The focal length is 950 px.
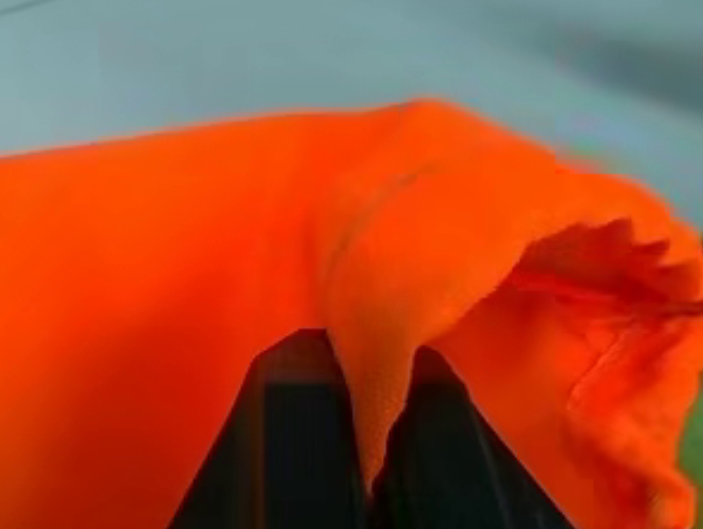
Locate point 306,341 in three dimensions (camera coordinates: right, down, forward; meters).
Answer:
(-0.004, 0.007, 0.080)

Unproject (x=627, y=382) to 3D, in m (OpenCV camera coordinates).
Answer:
(0.032, 0.014, 0.114)

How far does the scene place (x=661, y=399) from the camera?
112mm

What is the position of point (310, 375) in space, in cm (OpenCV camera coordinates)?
(-0.3, 0.9, 7.5)

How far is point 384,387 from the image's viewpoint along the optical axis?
7.4 centimetres

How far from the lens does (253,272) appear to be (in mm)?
129

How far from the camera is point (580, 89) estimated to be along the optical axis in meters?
0.263

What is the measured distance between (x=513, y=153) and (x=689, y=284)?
0.035 m

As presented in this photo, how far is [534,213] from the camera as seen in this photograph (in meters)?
0.080

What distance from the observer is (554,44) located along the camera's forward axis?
0.280 metres

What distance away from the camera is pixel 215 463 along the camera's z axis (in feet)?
0.230

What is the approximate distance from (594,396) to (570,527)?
46mm

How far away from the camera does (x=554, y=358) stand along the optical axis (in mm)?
114

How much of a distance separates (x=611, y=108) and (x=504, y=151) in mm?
177

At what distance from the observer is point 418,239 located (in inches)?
3.12
